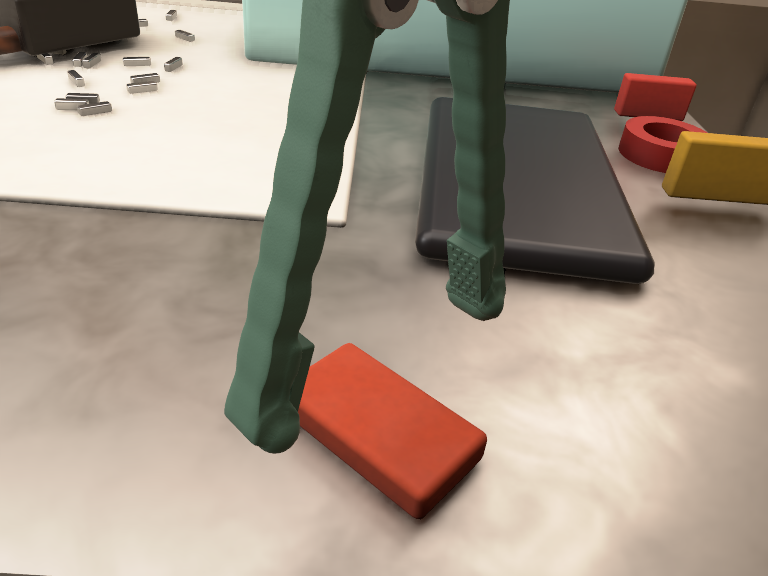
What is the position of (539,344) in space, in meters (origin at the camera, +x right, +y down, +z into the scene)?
(0.090, 0.033, 0.369)

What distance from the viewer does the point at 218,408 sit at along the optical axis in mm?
310

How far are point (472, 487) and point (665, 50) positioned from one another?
61.6 cm

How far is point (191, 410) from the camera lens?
308mm

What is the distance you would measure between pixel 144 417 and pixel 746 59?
83.12 inches

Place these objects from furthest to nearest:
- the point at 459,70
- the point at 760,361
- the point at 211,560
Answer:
the point at 760,361 → the point at 211,560 → the point at 459,70

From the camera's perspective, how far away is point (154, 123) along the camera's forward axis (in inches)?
22.19

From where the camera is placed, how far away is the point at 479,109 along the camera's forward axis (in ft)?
0.688

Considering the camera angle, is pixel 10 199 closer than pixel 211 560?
No

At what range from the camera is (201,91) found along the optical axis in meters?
0.636

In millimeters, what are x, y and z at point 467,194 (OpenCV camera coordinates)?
(32, -35, 241)

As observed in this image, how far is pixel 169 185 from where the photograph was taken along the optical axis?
18.68 inches

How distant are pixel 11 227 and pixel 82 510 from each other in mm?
243

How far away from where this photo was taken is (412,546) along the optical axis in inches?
10.19

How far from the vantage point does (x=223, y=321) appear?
36.3cm

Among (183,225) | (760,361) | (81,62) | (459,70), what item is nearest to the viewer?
(459,70)

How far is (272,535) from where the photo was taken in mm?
258

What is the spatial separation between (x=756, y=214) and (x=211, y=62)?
56.6cm

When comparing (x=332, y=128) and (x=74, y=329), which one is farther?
(x=74, y=329)

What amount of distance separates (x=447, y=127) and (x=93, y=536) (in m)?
0.433

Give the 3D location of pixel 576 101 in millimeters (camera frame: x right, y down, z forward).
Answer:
(217, -211, 720)

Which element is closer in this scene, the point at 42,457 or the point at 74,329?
the point at 42,457

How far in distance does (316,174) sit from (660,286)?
0.331 m
